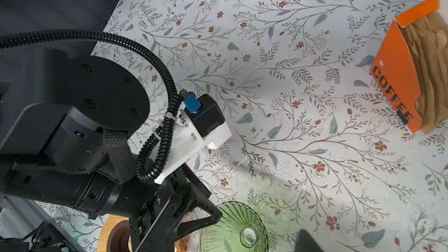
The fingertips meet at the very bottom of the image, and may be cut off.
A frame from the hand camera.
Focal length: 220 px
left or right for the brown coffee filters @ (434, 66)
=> The answer is right.
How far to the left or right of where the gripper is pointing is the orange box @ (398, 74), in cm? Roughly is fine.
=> It comes to 22 centimetres right.
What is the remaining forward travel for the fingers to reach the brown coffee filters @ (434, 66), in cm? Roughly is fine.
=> 19 centimetres ahead.
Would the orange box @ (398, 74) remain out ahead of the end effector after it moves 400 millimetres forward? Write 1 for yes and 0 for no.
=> 0
